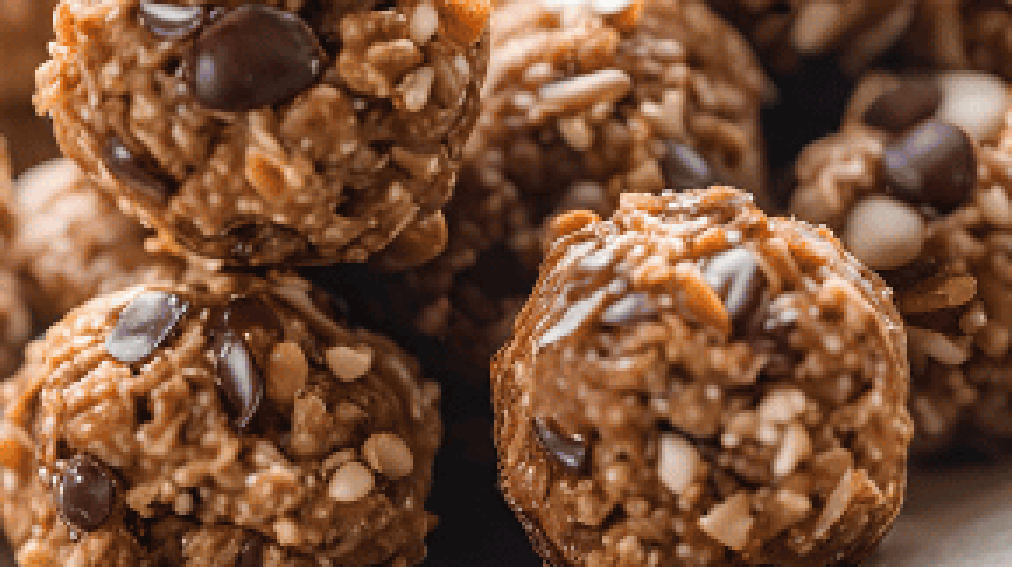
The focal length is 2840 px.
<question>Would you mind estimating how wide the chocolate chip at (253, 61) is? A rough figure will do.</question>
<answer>11 mm</answer>
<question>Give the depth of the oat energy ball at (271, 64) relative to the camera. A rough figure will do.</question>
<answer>240 mm</answer>
